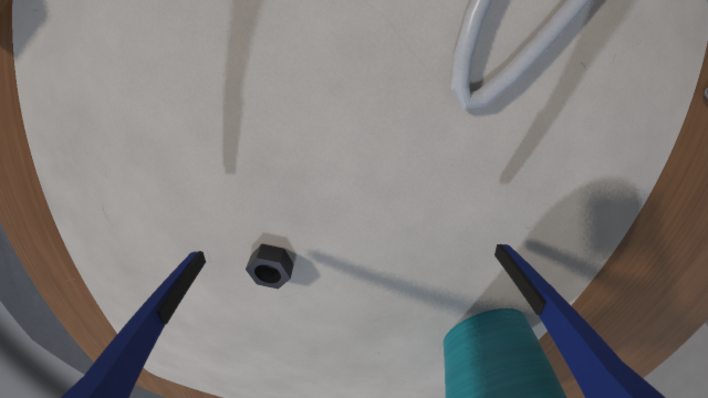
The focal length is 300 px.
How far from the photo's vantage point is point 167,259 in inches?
4.86

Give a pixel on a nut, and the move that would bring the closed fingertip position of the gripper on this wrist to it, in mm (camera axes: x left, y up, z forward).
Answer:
[267, 272], offset (35, -14, 33)

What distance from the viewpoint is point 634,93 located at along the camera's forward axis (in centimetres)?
7.3

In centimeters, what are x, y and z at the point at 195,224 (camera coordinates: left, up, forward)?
(6.5, -1.1, 11.1)

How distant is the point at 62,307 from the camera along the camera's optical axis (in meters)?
0.182

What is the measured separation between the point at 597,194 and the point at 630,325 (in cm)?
19.5

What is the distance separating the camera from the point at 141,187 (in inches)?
4.00

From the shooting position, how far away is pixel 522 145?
89mm

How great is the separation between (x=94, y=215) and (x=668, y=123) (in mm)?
272

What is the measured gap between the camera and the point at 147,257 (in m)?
0.124

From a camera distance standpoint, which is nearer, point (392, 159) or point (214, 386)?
point (392, 159)

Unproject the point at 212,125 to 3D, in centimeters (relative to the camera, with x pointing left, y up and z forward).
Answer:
(4.6, 2.4, 8.8)

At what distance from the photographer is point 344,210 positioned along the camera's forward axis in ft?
0.344

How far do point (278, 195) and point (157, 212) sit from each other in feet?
0.188

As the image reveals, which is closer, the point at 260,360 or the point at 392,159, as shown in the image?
the point at 392,159

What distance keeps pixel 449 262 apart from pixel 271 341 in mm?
111

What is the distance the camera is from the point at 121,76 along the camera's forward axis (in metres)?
0.077

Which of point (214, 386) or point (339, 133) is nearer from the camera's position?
point (339, 133)
